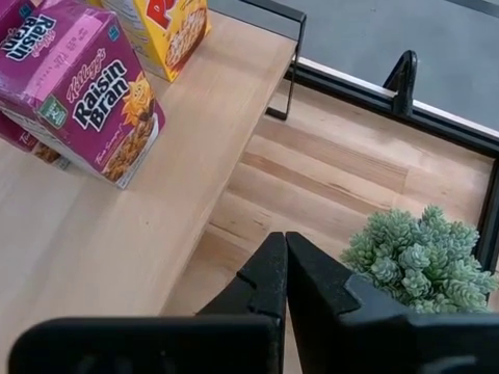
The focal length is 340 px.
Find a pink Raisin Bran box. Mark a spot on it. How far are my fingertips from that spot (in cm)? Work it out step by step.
Where the fingertips would meet: pixel (286, 245), depth: about 10.9 cm
Pink Raisin Bran box: pixel (63, 81), depth: about 17.3 cm
Ahead = object depth - fingertip depth = 17.3 - 10.9 = 6.4 cm
Right of the fingertips: about -10.9 cm
Down from the fingertips: about -7.4 cm
Straight-line distance = sqrt(ahead^2 + right^2 + down^2) = sqrt(6.4^2 + (-10.9)^2 + (-7.4)^2) = 14.6 cm
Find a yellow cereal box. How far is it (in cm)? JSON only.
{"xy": [164, 24], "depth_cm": 25.9}
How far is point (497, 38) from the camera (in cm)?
149.0
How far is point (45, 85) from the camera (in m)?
0.17
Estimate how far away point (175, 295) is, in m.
0.40
